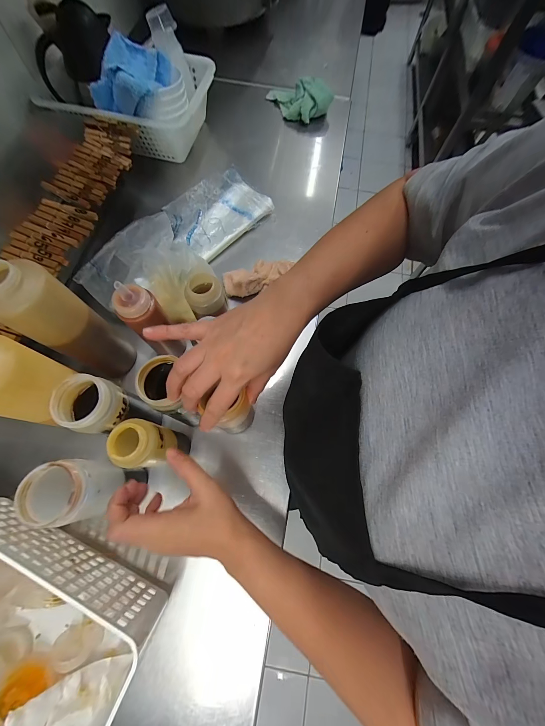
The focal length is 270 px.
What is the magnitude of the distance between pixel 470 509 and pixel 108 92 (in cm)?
80.3

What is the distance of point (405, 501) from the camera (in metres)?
0.148

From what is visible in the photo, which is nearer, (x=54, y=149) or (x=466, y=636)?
(x=466, y=636)

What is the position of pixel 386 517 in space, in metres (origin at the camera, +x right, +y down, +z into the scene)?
(0.064, 0.087, 0.152)

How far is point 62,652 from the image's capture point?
31.8 cm

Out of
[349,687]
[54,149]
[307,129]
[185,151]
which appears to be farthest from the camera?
[307,129]

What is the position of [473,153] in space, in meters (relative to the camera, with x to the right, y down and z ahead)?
(0.168, -0.176, 0.227)

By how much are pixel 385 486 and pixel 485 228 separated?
6.87 inches

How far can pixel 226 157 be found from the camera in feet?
2.418

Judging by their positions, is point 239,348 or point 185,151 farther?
point 185,151

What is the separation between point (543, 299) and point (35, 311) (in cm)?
40.2

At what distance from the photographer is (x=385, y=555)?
0.148 meters

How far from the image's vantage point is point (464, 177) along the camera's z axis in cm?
21.0

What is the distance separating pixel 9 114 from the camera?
21.11 inches

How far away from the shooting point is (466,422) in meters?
0.139

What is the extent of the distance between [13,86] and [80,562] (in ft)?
2.693

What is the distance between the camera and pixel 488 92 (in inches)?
45.41

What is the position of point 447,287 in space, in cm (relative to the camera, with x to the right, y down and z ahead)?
(11.4, -4.9, 17.7)

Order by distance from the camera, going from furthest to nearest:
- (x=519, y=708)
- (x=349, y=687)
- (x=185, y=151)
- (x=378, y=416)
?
(x=185, y=151)
(x=349, y=687)
(x=378, y=416)
(x=519, y=708)

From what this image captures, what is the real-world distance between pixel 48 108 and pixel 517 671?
0.936 metres

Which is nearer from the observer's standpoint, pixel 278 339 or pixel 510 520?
pixel 510 520

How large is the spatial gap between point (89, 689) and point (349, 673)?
0.281 meters

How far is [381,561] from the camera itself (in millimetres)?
148
